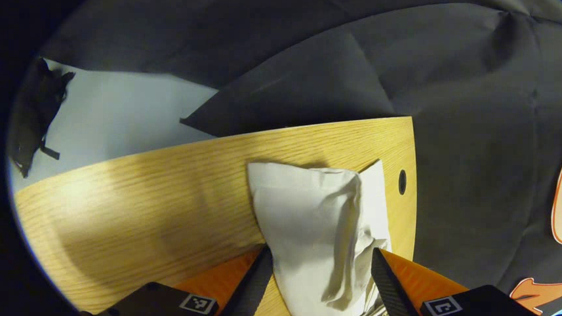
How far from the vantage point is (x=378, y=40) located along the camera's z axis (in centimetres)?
31.3

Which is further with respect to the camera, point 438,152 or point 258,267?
point 438,152

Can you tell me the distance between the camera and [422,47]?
282 millimetres

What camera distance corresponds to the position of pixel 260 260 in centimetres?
12.6

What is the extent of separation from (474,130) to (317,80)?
39.4cm

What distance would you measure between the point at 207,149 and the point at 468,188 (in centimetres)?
54.4

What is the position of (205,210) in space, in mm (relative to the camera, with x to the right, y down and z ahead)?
(-50, 37, 126)

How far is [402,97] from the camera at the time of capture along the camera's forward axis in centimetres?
40.5

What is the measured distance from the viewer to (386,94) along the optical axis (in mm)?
419

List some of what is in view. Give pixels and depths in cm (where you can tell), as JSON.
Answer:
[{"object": "white trousers", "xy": [316, 238]}, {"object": "wooden table", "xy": [153, 212], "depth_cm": 10.4}, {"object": "black cloth wall", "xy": [481, 140], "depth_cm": 30.6}]

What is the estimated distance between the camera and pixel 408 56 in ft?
1.034

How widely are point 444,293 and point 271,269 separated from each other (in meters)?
0.121

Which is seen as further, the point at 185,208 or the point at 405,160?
the point at 405,160

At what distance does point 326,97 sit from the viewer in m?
0.487

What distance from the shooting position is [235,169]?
143mm

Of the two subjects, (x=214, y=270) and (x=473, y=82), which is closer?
(x=214, y=270)

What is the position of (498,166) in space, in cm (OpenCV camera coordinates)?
(47.6, 1.5, 27.6)

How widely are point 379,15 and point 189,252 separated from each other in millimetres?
441
